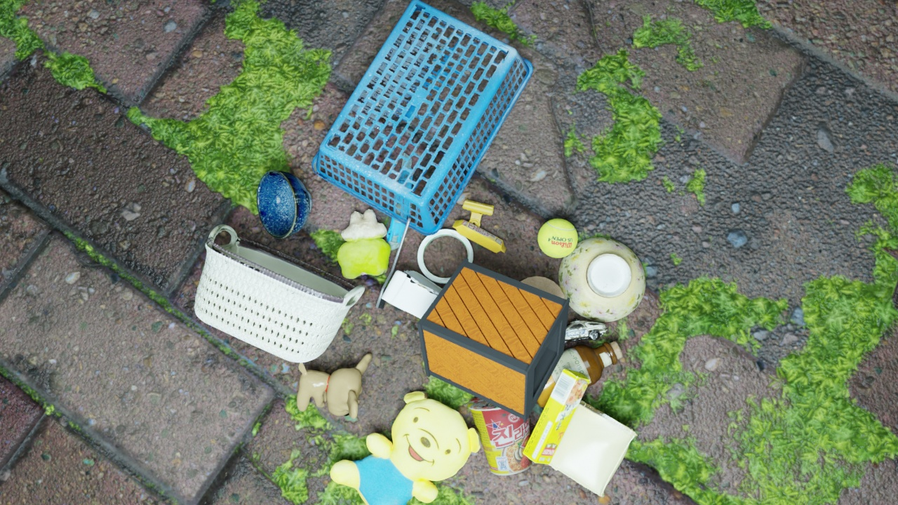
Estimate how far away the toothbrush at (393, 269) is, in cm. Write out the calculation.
Edges: (408, 217), (379, 308)
Real size parallel to the image plane ≈ 15.9 cm
Size in the image = √((408 − 379)² + (308 − 217)²) = 96 px
Focal length ≈ 640 px
Depth = focal length × real size / size in the image = 640 × 15.9 / 96 = 106.0 cm
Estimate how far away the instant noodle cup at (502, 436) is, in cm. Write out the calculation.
Edges: (478, 398), (505, 475)
Real size parallel to the image plane ≈ 13.0 cm
Size in the image = √((505 − 478)² + (475 − 398)²) = 82 px
Depth = focal length × real size / size in the image = 640 × 13.0 / 82 = 101.5 cm
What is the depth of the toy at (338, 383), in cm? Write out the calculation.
Edges: (298, 365), (368, 365)
Real size parallel to the image plane ≈ 11.3 cm
Size in the image = 368 − 298 = 70 px
Depth = focal length × real size / size in the image = 640 × 11.3 / 70 = 103.3 cm
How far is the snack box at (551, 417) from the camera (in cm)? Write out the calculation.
Edges: (577, 372), (534, 462)
Real size parallel to the image plane ≈ 15.3 cm
Size in the image = √((577 − 534)² + (462 − 372)²) = 100 px
Depth = focal length × real size / size in the image = 640 × 15.3 / 100 = 97.9 cm
